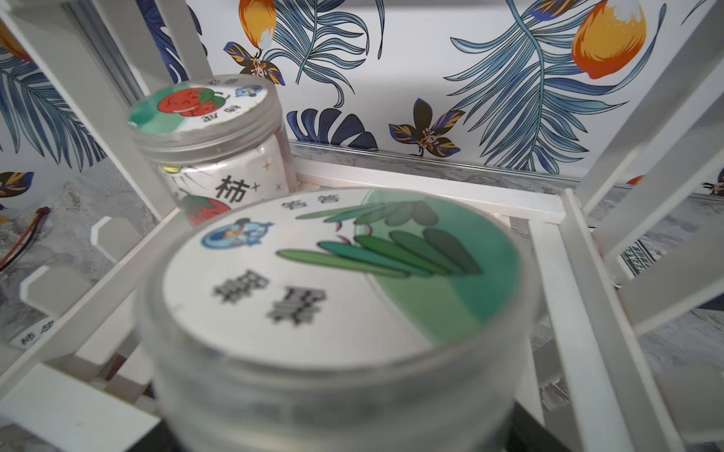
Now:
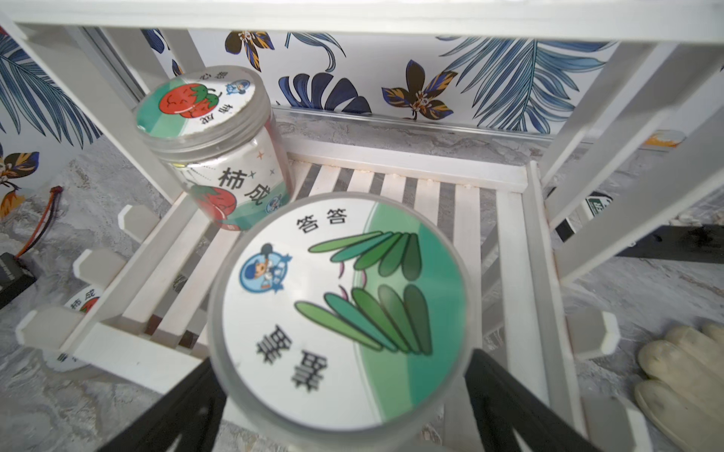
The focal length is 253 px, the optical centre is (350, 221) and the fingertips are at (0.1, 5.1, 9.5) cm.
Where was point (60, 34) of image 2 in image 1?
[54, 14]
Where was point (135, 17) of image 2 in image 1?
out of view
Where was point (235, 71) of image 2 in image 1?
[247, 78]
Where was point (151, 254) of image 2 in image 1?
[126, 278]
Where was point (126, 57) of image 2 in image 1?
[128, 55]
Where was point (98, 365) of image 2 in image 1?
[25, 425]
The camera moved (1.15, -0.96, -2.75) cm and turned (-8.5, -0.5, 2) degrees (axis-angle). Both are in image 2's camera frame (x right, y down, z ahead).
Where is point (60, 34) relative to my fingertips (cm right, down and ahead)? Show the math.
Same point in image 1: (54, 14)
Lens distortion: small
Corrected for the turn = (54, 14) rotated by (8.5, 0.5, -2) degrees = (8, -42)
Disparity in y = -42 - 34 = -76 px
Pixels from centre = -42 - 221 = -263 px
Depth = (focal length * move down - pixels from centre * move ahead) / disparity = (253 * (-0.96) - (-263) * (-2.75)) / (-76) = (-242.88 - 723.25) / (-76) = -966.13 / (-76) = 12.7 cm
Right of the camera ≈ -14.6 cm
Down from the camera ≈ -8.8 cm
From the fingertips = (right, down, depth) - fingertips = (-14.6, -8.8, 12.7) - (0.1, 5.1, 9.5) = (-14.7, -13.9, 3.2) cm
Between the fingers? no
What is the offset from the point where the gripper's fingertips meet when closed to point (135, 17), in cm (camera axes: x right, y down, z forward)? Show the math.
Same point in image 1: out of view, so can't triangulate
Depth ≈ 9.4 cm
Right of the camera ≈ -8.0 cm
Down from the camera ≈ -7.0 cm
From the fingertips = (right, down, depth) - fingertips = (-8.0, -7.0, 9.4) - (0.1, 5.1, 9.5) = (-8.1, -12.1, -0.1) cm
Between the fingers? no
